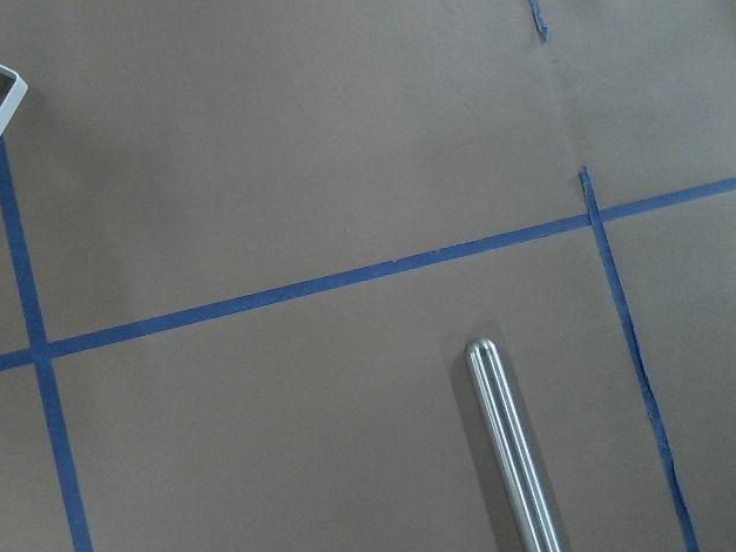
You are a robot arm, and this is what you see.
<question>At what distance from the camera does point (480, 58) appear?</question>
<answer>The camera is 424 millimetres from point (480, 58).</answer>
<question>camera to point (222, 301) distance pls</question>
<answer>Close to 363 millimetres.</answer>
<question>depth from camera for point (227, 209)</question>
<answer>371 millimetres.</answer>
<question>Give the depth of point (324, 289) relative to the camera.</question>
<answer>377 millimetres.</answer>
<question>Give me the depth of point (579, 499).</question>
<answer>Around 394 millimetres.</answer>
